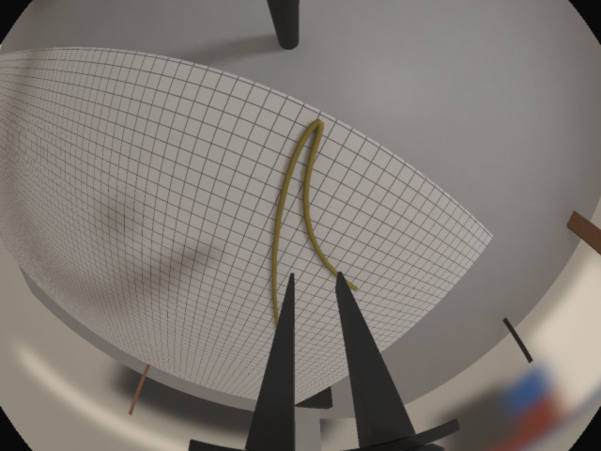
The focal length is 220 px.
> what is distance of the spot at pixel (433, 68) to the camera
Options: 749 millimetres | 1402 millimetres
749 millimetres
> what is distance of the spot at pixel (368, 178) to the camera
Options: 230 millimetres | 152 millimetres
230 millimetres
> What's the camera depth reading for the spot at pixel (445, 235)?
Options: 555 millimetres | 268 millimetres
268 millimetres
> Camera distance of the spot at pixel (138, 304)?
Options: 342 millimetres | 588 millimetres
342 millimetres
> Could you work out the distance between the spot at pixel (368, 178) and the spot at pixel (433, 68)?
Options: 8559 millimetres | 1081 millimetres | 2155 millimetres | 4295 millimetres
1081 millimetres
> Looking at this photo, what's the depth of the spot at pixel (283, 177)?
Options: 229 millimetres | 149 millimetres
229 millimetres
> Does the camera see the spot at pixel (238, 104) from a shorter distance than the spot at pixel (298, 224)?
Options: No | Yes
Yes
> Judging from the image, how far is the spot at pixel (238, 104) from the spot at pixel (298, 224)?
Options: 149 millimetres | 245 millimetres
149 millimetres
